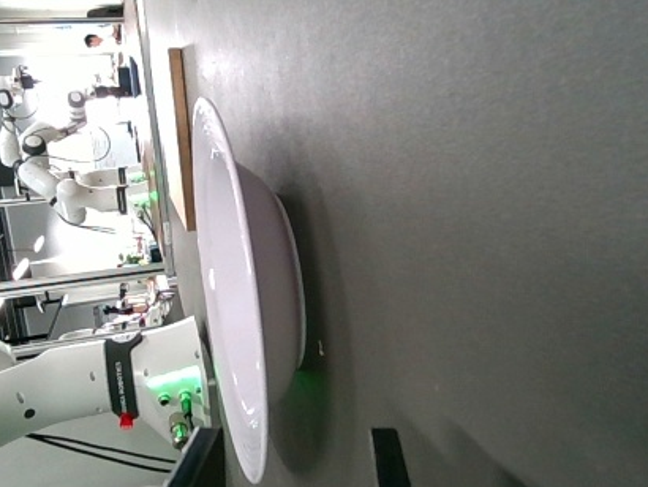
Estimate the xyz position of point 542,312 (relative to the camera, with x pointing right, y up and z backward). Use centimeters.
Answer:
(4.6, -1.4, -12.8)

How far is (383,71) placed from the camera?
0.191 metres

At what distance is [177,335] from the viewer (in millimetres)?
931

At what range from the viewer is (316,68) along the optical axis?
0.252 metres

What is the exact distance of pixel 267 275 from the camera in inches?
11.02

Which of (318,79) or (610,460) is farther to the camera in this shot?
(318,79)

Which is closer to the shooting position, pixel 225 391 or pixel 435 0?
pixel 435 0

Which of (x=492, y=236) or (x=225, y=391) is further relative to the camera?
(x=225, y=391)

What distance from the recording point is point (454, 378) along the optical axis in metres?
0.169

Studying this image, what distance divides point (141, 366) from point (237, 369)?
0.537m

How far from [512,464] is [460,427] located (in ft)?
0.078

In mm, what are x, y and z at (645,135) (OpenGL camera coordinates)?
(52, 17, -99)

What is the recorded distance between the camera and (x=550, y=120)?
120 millimetres

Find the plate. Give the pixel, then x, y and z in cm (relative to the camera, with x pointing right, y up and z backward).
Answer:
[239,332], at (-5.6, -5.9, -40.5)

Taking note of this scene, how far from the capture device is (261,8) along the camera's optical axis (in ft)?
1.085

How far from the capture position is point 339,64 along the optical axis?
22.7 cm

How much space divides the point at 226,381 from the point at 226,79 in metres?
0.222

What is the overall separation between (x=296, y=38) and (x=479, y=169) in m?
0.157
